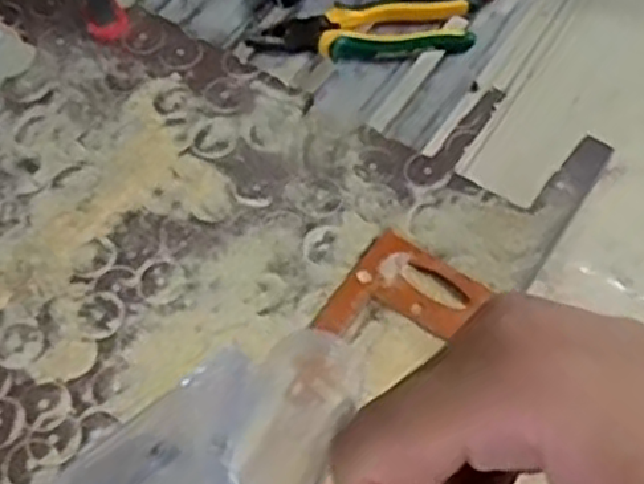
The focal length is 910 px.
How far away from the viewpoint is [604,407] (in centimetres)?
18.6

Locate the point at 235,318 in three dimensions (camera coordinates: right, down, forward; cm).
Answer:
(-6.2, 5.5, 65.3)

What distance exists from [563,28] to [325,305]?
1.48 meters

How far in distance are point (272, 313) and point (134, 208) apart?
141 mm

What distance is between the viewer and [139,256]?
0.69 meters

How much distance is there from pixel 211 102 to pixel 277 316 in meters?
0.20

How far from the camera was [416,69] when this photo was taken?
2.583 ft

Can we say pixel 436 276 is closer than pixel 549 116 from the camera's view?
Yes

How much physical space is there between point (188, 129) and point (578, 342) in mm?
580

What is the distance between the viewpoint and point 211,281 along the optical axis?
671mm

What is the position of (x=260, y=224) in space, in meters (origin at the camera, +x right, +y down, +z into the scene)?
(-0.047, -0.013, 0.695)

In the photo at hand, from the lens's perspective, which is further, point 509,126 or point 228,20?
point 509,126

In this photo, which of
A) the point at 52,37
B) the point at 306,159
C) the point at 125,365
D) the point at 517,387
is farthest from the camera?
the point at 52,37

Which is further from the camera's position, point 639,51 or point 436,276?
point 639,51

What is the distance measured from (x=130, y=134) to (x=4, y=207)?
11.0 centimetres

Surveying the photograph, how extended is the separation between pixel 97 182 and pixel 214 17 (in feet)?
0.66

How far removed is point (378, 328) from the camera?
639 millimetres

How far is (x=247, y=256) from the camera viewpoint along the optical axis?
2.234ft

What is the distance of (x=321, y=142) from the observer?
727mm

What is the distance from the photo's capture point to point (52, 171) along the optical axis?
72.6cm

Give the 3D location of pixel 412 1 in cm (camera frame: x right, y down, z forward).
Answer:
(8.0, -21.2, 79.8)

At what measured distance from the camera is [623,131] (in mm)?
1993

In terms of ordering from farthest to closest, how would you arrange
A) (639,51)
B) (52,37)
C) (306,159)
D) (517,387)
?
(639,51) > (52,37) > (306,159) > (517,387)
